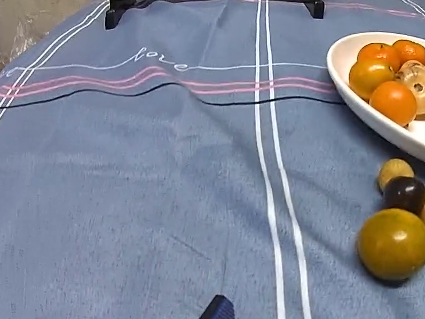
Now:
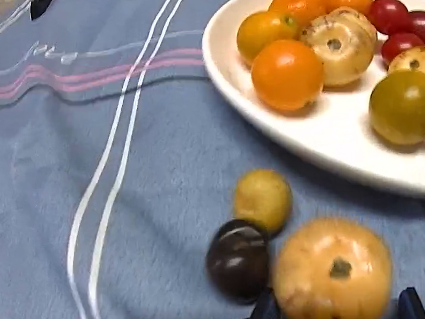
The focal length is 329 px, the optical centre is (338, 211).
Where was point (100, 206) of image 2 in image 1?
[278, 178]
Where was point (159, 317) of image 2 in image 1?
[343, 244]
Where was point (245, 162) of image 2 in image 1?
[372, 159]
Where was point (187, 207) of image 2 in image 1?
[342, 181]
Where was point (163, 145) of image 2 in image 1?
[310, 142]
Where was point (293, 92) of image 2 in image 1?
[402, 116]
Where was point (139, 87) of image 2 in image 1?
[271, 100]
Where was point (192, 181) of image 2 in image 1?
[341, 167]
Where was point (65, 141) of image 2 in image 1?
[225, 129]
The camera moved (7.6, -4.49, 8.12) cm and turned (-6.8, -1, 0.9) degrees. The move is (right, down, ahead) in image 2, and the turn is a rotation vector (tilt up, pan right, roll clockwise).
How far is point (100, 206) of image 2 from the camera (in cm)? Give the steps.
In image 1: (278, 178)
Lens distortion: too large to triangulate
Depth by eye ≈ 12.8 cm
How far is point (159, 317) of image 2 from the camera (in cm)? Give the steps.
In image 1: (343, 244)
Lens distortion: too large to triangulate
Depth by eye ≈ 11.0 cm
